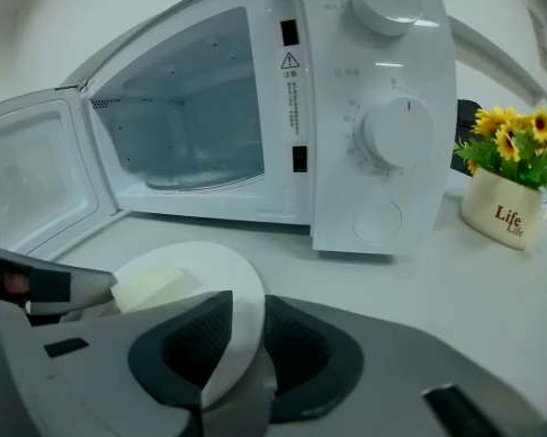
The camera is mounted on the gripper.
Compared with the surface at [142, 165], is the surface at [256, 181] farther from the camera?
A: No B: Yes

A

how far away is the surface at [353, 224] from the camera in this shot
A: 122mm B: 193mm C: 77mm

A

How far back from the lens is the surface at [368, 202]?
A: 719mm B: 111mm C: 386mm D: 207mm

B

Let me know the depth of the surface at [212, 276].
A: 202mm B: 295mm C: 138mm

C

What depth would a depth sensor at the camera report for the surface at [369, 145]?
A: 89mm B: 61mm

A

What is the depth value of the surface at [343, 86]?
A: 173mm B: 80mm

B

